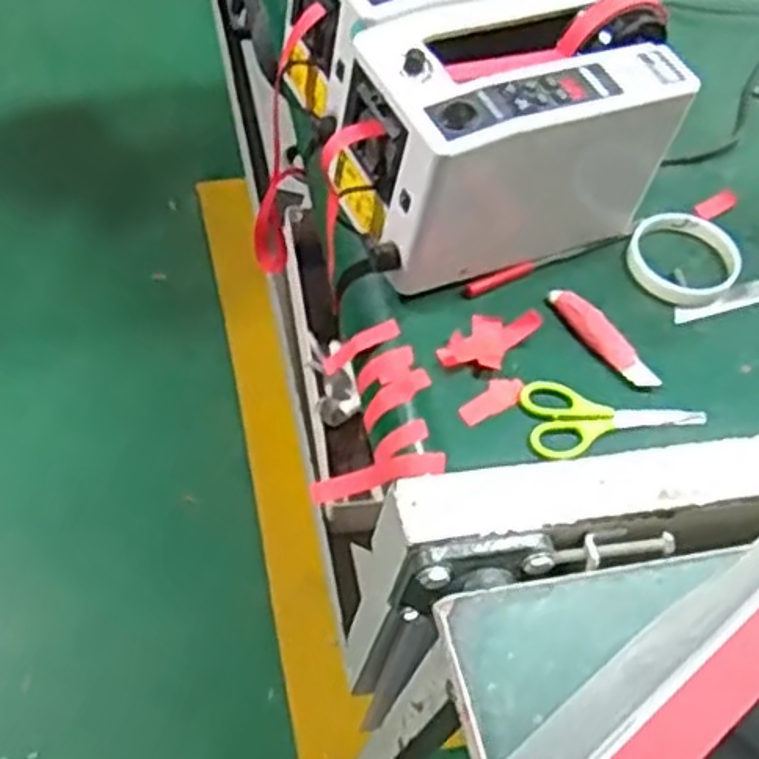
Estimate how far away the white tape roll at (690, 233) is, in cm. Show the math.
Edge pixels: (625, 260), (743, 260)
Physical size across the view ≈ 9.3 cm
Size in pixels = 743 - 625 = 118 px
Focal length ≈ 930 px
Depth = focal length · physical size / size in pixels = 930 · 9.3 / 118 = 73.3 cm
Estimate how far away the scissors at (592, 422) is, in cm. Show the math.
Edge pixels: (523, 414), (705, 414)
Physical size across the view ≈ 12.8 cm
Size in pixels = 705 - 523 = 182 px
Depth = focal length · physical size / size in pixels = 930 · 12.8 / 182 = 65.4 cm
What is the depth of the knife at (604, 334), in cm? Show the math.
Edge pixels: (554, 290), (653, 389)
Physical size across the view ≈ 10.4 cm
Size in pixels = √((653 - 554)² + (389 - 290)²) = 140 px
Depth = focal length · physical size / size in pixels = 930 · 10.4 / 140 = 69.1 cm
